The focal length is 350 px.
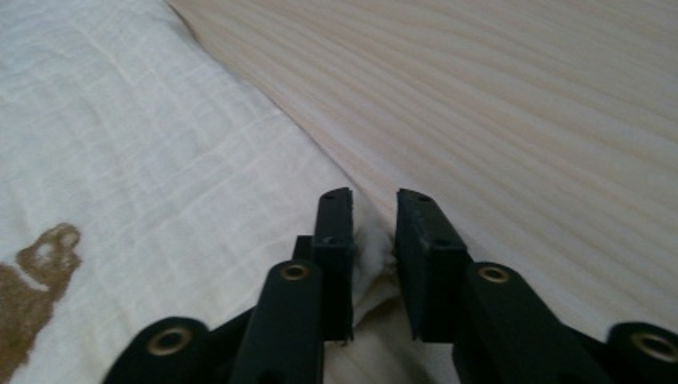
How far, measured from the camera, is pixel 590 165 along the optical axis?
0.123 metres

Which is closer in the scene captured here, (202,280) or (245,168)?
(202,280)

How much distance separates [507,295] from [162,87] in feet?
0.519

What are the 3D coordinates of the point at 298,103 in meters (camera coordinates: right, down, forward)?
(-0.017, -0.037, 0.146)

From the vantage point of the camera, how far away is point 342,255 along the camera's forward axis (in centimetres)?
7.1

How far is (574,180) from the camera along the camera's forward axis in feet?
0.395

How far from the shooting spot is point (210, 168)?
133 mm

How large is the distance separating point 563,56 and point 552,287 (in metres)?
0.103

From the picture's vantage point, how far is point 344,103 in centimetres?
14.4

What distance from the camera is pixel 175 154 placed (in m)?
0.137

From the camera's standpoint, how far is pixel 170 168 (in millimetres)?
134

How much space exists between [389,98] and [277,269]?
0.322 ft

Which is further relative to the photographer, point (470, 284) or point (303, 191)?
point (303, 191)

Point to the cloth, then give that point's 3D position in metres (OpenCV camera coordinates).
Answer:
(160,160), at (-0.070, -0.012, 0.136)

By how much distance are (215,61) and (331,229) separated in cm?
12.2

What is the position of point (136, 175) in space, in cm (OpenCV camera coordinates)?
(-7.8, -0.6, 13.3)

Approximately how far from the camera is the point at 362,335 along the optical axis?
0.332 ft

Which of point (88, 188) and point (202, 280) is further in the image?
point (88, 188)
